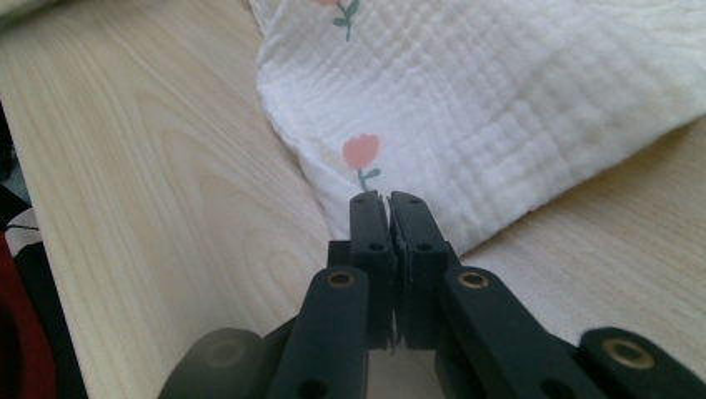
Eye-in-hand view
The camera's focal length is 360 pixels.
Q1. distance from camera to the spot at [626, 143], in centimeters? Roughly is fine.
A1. 11

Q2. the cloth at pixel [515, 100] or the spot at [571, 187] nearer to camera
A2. spot at [571, 187]

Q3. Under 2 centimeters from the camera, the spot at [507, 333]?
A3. No.

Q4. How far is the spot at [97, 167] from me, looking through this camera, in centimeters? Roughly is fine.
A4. 17

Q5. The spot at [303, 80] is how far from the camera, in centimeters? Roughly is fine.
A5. 17

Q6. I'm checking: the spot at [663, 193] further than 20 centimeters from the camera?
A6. No.

